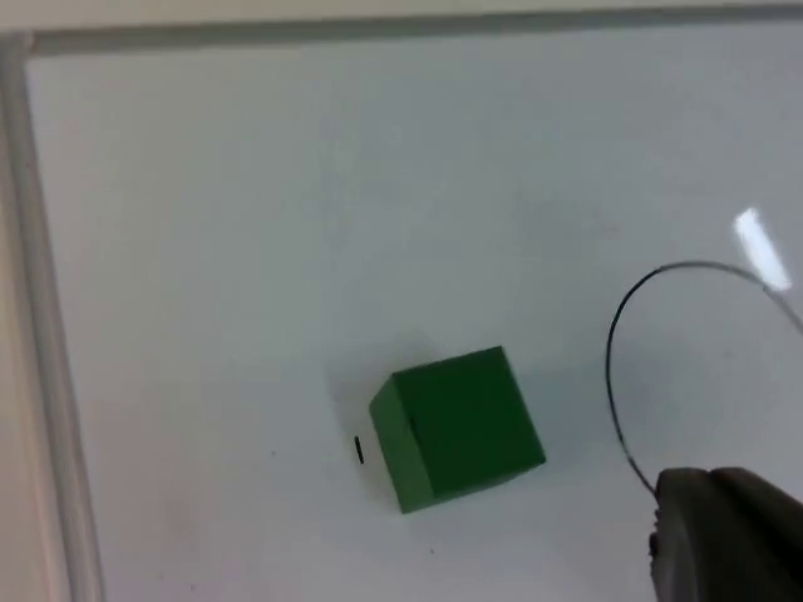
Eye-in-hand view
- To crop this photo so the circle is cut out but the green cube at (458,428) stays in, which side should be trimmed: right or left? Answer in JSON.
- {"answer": "right"}
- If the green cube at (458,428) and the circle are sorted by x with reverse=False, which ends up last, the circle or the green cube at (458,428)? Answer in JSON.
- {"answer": "the circle"}
